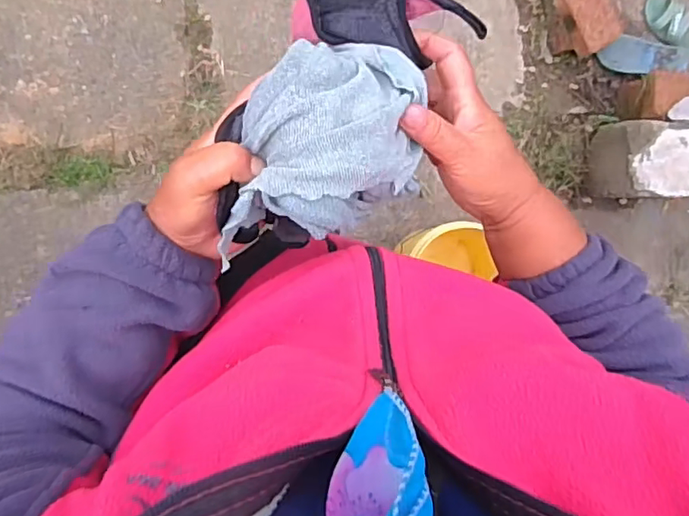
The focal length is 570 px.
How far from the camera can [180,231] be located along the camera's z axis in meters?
0.356

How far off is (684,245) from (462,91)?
146.6 centimetres

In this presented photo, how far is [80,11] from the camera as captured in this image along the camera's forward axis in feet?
4.306

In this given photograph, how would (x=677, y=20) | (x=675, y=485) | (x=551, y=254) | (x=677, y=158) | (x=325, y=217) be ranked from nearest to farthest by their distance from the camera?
(x=675, y=485) < (x=325, y=217) < (x=551, y=254) < (x=677, y=158) < (x=677, y=20)

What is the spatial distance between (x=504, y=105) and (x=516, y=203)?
1.142 m

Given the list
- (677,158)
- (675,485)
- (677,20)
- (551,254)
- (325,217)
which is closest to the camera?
(675,485)

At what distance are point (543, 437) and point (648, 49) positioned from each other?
59.07 inches

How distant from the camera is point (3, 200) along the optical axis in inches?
52.09

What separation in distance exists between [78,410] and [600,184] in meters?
1.419

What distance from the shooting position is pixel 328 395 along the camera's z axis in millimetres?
248

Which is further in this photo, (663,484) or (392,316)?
(392,316)

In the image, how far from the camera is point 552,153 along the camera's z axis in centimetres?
147.0

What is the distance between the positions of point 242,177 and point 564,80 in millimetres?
1372

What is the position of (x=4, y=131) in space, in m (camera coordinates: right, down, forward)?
(-0.793, -0.295, 1.326)

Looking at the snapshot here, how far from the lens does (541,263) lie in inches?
16.29

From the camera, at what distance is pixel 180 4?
1.344m

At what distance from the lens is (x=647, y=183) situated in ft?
4.387

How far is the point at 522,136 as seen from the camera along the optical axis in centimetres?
146.1

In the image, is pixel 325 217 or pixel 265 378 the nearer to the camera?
pixel 265 378

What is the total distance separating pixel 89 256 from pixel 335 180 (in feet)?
0.556

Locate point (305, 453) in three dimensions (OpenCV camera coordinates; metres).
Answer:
(-0.013, 0.066, 0.193)

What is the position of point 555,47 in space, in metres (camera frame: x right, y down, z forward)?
(0.540, -0.540, 1.457)

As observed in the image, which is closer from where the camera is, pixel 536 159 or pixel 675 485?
pixel 675 485
